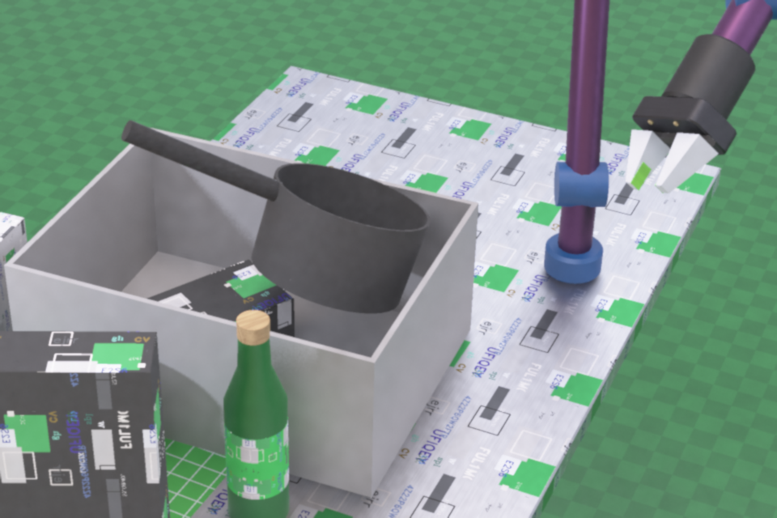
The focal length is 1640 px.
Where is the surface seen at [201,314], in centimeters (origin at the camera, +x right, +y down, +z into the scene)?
(-18.1, 5.4, 158.8)

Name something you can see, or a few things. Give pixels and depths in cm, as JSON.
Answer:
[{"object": "bottle", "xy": [256, 426], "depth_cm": 151.5}]

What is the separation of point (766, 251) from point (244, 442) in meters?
1.96

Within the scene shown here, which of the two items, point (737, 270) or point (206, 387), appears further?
point (737, 270)

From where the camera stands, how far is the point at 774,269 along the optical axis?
10.529 feet

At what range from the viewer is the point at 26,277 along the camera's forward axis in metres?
1.65

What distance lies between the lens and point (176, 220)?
193.0 cm

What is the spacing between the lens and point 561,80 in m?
3.82

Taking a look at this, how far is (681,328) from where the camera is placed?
3.05 m

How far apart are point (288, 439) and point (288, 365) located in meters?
0.09

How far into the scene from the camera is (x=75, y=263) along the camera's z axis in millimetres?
1777

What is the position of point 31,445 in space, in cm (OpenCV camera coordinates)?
(-30.6, 16.0, 140.7)

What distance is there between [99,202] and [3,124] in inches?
74.60

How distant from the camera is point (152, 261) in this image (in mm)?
1949

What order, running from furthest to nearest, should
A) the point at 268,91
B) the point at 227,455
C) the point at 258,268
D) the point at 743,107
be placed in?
the point at 743,107, the point at 268,91, the point at 258,268, the point at 227,455

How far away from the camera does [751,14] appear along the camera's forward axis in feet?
4.87

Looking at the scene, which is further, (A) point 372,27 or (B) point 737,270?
(A) point 372,27

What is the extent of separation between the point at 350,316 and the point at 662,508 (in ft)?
3.21
